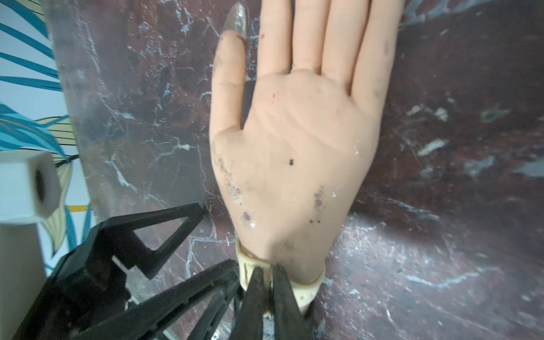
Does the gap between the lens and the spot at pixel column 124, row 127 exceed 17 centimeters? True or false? True.
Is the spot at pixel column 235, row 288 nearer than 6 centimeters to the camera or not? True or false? False.
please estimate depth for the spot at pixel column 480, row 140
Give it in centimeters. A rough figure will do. Approx. 8 centimeters.
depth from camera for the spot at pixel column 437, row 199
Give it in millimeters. Approx. 92 millimeters.
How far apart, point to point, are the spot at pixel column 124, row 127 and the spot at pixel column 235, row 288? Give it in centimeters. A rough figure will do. Approx. 27 centimeters.
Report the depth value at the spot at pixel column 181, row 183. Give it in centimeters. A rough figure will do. Approx. 22 centimeters.
